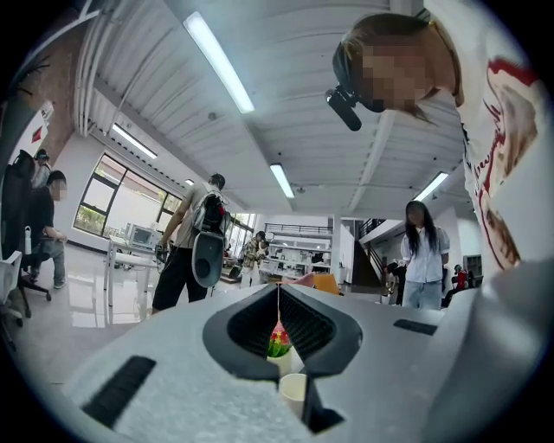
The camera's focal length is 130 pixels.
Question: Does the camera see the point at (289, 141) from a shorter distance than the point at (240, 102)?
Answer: no

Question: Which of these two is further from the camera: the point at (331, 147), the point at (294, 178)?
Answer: the point at (294, 178)

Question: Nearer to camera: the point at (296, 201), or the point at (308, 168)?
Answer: the point at (308, 168)

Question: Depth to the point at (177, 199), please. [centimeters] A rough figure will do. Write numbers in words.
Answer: four hundred fifty-five centimetres

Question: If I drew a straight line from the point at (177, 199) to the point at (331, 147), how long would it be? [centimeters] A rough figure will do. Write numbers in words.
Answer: five hundred sixty-nine centimetres

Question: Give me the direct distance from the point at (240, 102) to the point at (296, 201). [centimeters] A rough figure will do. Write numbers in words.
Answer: three hundred thirty-three centimetres

